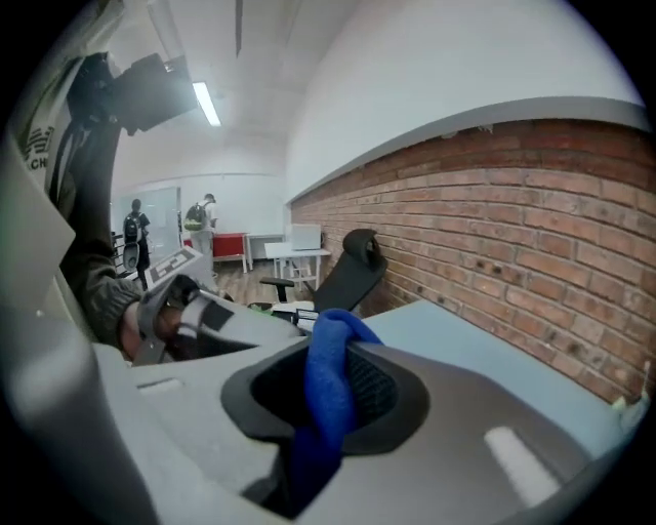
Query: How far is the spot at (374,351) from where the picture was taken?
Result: 0.08 m
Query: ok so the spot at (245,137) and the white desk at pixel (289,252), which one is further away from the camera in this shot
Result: the spot at (245,137)
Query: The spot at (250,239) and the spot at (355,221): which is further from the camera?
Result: the spot at (250,239)
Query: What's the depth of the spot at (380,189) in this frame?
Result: 0.81 m
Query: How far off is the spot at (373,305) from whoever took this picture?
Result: 0.95 m
